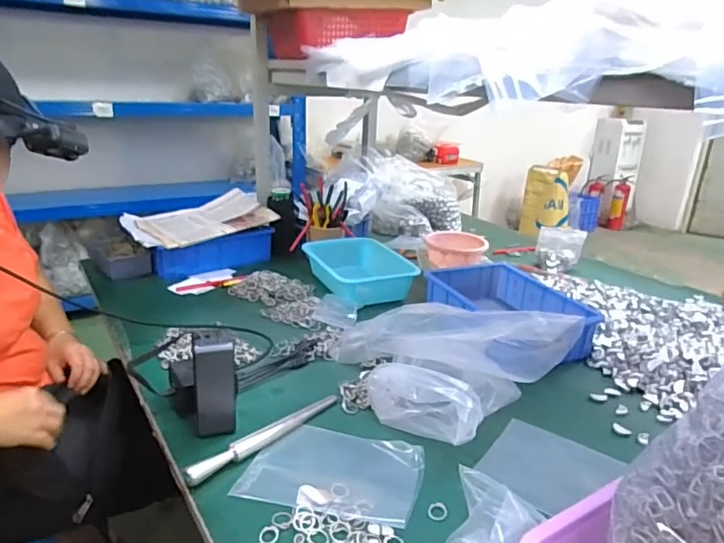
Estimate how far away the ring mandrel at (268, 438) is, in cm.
65.7
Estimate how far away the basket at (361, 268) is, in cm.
116.4
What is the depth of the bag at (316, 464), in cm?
61.3
